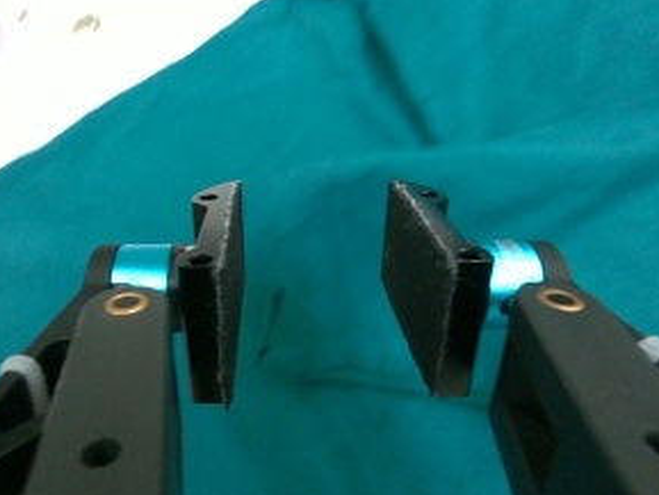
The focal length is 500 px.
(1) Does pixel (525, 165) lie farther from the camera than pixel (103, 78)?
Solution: No
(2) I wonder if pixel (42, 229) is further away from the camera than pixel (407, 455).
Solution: Yes
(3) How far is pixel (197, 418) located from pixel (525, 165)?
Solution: Just about 5.3 inches.
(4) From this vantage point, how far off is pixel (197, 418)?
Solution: The camera is 5.4 inches from pixel (197, 418).
